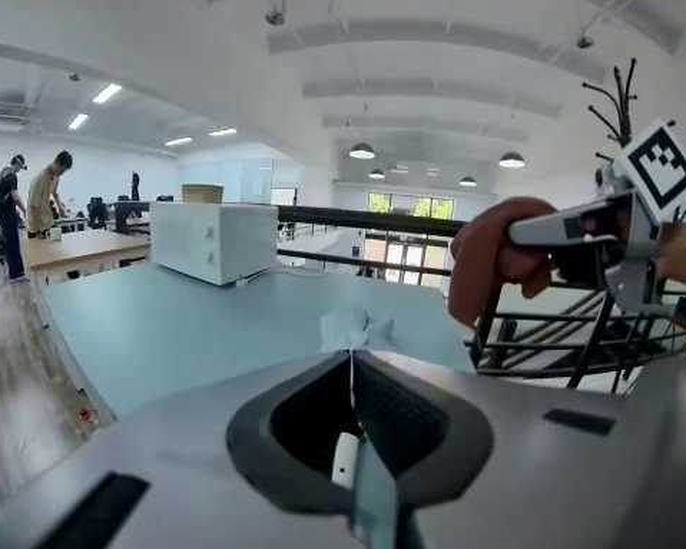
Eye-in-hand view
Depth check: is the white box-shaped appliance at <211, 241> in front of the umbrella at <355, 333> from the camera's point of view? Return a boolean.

False

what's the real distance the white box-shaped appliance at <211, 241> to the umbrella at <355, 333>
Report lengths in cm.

Around 51.1 cm, point to point.

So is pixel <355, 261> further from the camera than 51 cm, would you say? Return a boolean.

True

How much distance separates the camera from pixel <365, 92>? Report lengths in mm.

I'd say 3487 mm.

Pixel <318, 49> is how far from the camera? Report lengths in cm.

Depth: 243.7 cm.

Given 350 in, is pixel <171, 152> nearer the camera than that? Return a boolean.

True

